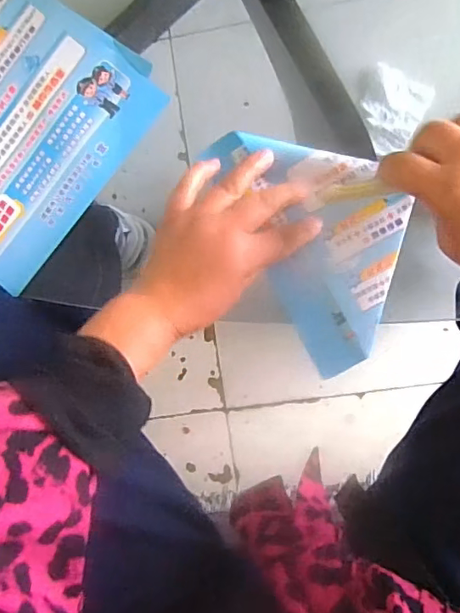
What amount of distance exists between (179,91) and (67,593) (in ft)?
2.406

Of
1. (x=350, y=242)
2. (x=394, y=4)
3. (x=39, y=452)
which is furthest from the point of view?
(x=394, y=4)

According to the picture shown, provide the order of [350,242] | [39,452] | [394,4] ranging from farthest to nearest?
1. [394,4]
2. [350,242]
3. [39,452]

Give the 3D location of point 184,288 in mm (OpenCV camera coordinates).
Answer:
(-30, -13, 351)

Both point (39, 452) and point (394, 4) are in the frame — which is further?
point (394, 4)

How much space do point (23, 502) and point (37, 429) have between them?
38 mm

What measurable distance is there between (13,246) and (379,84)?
1.964 ft

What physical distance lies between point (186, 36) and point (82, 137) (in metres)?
0.495

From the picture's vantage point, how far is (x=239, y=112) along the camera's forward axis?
0.813m

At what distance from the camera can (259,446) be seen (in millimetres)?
839

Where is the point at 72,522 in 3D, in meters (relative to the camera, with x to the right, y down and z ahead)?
(-0.085, 0.117, 0.287)

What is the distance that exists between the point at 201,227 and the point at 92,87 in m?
0.171

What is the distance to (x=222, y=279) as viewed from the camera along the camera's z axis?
35.5 cm

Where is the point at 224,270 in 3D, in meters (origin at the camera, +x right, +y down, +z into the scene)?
(-0.003, -0.025, 0.354)

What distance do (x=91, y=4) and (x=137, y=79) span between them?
58.0 centimetres

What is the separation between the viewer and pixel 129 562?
1.324 ft

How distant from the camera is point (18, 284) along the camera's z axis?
0.441 meters

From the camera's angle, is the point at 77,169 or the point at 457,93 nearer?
the point at 77,169

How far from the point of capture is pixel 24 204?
0.438 m

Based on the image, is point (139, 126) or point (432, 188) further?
point (139, 126)

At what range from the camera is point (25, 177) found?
1.431 feet

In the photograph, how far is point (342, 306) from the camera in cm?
39.5

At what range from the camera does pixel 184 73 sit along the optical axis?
826mm
